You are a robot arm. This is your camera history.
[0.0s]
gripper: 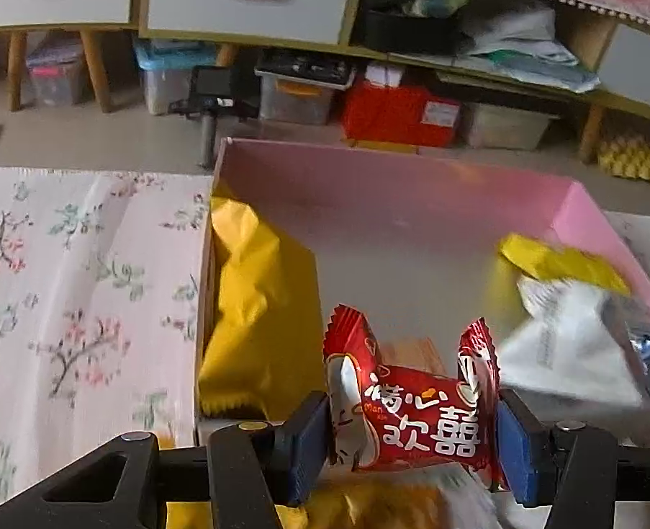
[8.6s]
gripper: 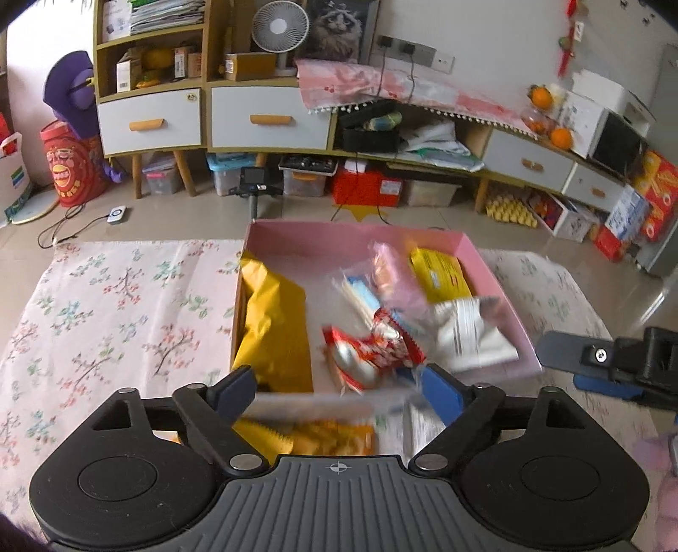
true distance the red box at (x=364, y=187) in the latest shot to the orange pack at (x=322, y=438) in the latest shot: 92.5 cm.
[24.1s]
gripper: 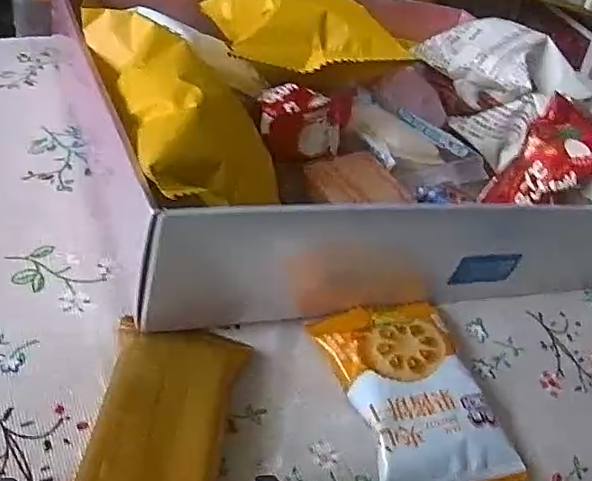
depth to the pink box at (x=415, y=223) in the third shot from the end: 34.8 cm.
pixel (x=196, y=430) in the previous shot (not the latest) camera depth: 7.1 cm.
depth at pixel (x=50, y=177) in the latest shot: 24.4 cm.
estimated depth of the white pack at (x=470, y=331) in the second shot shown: 23.5 cm.
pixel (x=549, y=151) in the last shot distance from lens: 24.0 cm.
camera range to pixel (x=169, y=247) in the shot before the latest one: 32.5 cm.
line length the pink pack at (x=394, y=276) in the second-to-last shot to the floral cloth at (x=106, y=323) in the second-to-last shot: 28.1 cm.
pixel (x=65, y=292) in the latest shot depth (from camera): 20.1 cm.
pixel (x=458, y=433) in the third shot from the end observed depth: 12.7 cm.
